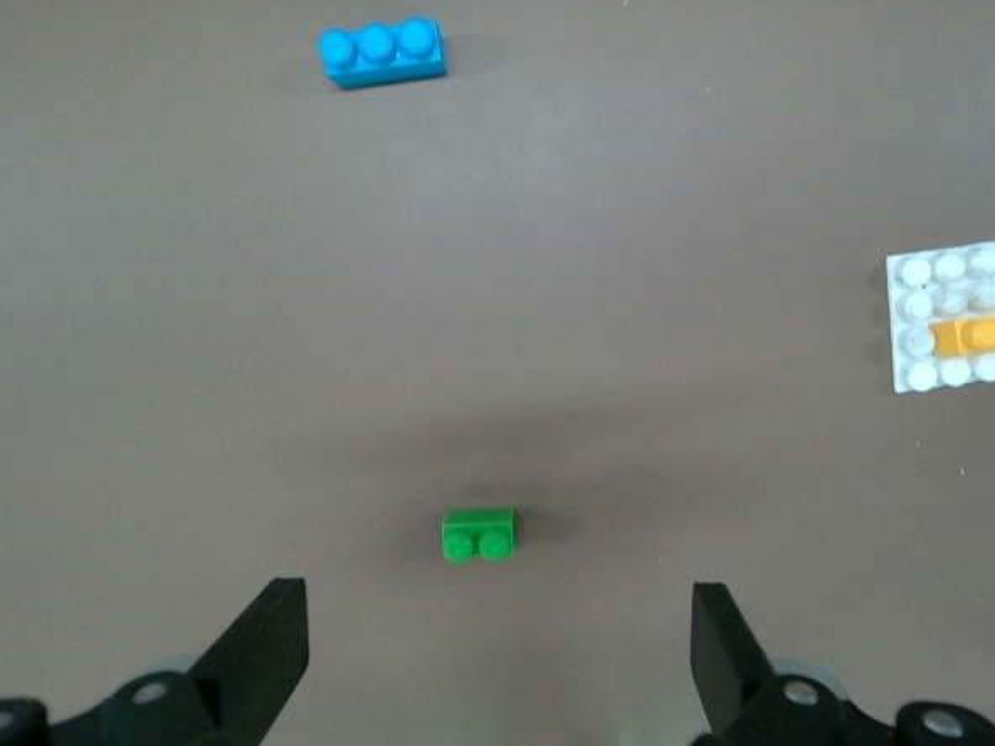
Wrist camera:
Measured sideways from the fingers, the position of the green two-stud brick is 5.2 centimetres to the left.
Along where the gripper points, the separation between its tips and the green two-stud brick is 39.3 centimetres.
